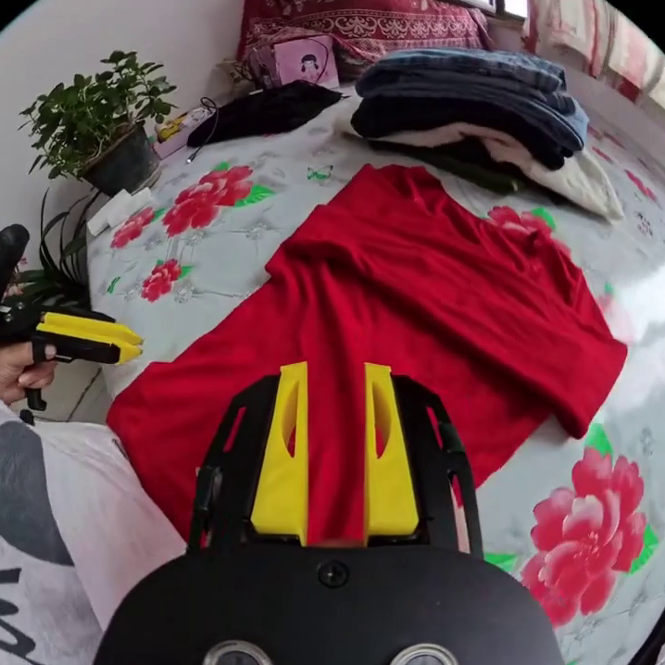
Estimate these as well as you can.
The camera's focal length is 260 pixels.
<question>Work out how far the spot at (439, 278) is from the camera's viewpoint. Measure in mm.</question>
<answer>271 mm</answer>
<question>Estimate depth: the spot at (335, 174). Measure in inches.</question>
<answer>15.8 in</answer>
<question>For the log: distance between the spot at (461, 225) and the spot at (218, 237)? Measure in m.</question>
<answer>0.352 m</answer>
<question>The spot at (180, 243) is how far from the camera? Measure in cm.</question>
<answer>39.7 cm</answer>
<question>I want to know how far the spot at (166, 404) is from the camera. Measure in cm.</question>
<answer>25.2 cm</answer>
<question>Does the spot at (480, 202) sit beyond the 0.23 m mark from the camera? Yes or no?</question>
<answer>yes</answer>
